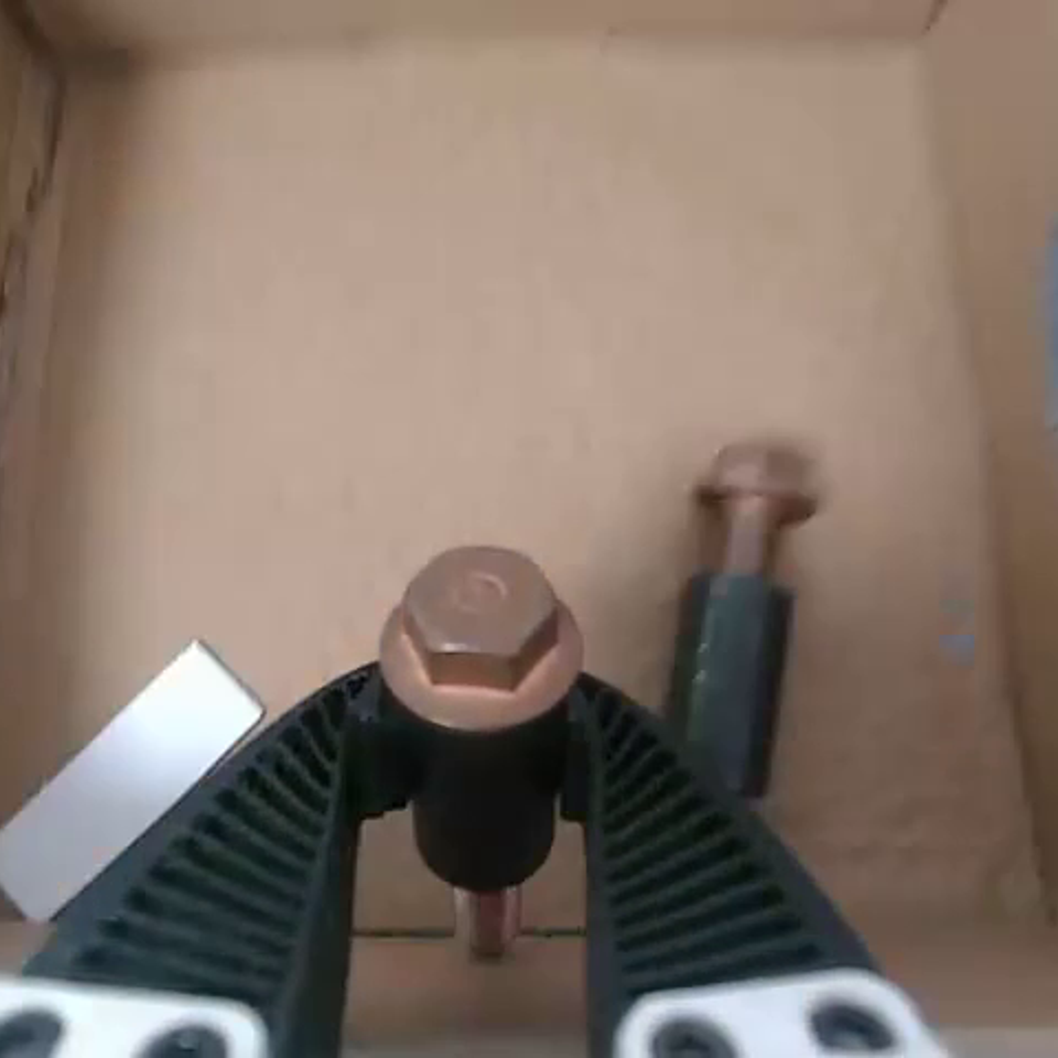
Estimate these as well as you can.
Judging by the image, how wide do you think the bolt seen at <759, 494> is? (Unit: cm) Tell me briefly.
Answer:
roughly 2.0 cm
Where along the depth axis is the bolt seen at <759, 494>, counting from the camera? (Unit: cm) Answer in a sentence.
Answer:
Its depth is about 17.4 cm.
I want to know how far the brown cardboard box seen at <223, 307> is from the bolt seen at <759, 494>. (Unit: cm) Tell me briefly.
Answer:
approx 11.3 cm
